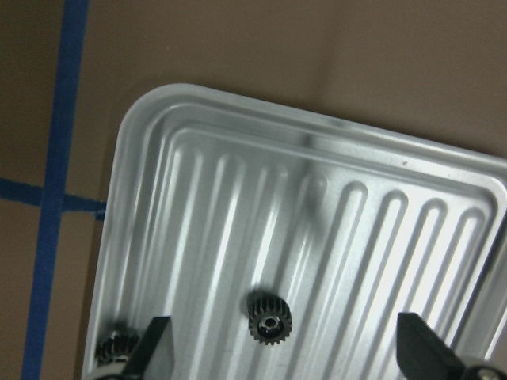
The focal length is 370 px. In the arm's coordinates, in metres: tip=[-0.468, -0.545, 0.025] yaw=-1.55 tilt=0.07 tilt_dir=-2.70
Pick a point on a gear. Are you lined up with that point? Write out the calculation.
Gear: at (270, 320)
Going straight down, the gripper lands at: (277, 299)
Offset right in the picture ≈ -0.003 m
Offset up in the picture ≈ -0.011 m
Picture right, in the arm's axes = (cos(yaw), sin(yaw)) = (cos(-1.55), sin(-1.55)) = (0.021, -1.000)
Picture up, in the arm's axes = (-sin(yaw), cos(yaw)) = (1.000, 0.021)
Move = offset right × picture right + offset up × picture up = -0.003 × (0.021, -1.000) + (-0.011) × (1.000, 0.021) = (-0.011, 0.003) m
New position = tip + move = (-0.468, -0.545) + (-0.011, 0.003) = (-0.479, -0.542) m
Distance to move = √((-0.011)² + 0.003²) = 0.011 m
Lined up (within 0.02 m)? 0.011 < 0.02, so yes
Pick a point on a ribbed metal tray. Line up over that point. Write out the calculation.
Ribbed metal tray: at (240, 194)
Going straight down, the gripper lands at: (277, 299)
Offset right in the picture ≈ -0.016 m
Offset up in the picture ≈ 0.052 m
Picture right, in the arm's axes = (cos(yaw), sin(yaw)) = (cos(-1.55), sin(-1.55)) = (0.021, -1.000)
Picture up, in the arm's axes = (-sin(yaw), cos(yaw)) = (1.000, 0.021)
Move = offset right × picture right + offset up × picture up = -0.016 × (0.021, -1.000) + 0.052 × (1.000, 0.021) = (0.052, 0.017) m
New position = tip + move = (-0.468, -0.545) + (0.052, 0.017) = (-0.416, -0.528) m
Distance to move = √(0.052² + 0.017²) = 0.055 m
Lined up before moving (within 0.02 m)? 0.055 ≥ 0.02, so no
